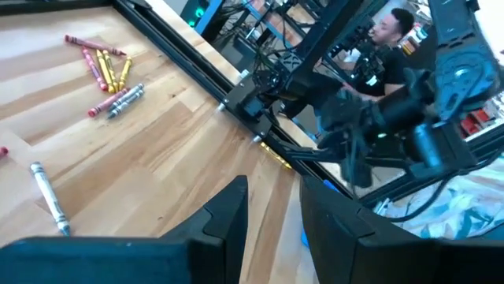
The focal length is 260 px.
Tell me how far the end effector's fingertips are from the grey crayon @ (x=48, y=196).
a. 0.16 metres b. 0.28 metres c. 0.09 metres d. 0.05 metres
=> b.
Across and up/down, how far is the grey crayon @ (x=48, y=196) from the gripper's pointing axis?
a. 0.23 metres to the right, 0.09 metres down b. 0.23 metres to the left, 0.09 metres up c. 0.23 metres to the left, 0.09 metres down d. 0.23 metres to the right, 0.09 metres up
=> c.
